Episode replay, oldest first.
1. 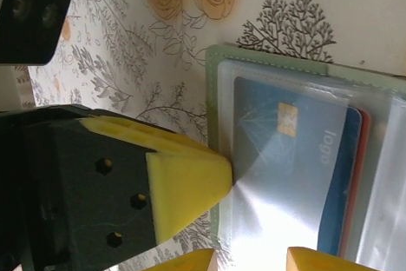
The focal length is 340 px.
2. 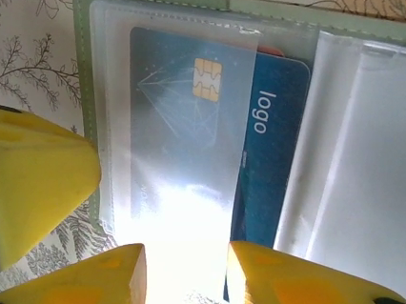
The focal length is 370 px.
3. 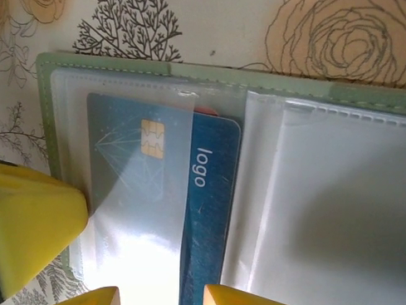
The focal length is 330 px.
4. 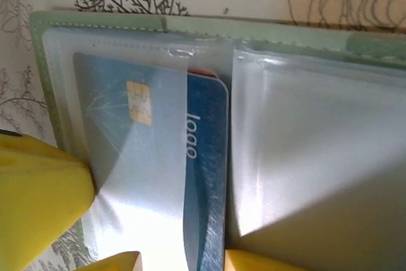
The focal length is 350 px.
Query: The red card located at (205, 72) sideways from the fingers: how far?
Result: 0.2 inches right
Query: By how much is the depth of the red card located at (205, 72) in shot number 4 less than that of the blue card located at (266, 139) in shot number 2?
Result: 0.9 inches
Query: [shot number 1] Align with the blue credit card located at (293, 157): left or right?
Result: right
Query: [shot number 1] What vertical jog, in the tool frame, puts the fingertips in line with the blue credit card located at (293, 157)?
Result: 0.5 inches up
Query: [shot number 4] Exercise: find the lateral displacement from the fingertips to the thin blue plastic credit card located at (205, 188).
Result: 0.2 inches right
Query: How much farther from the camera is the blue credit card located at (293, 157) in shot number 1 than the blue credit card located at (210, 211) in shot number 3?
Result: 0.8 inches
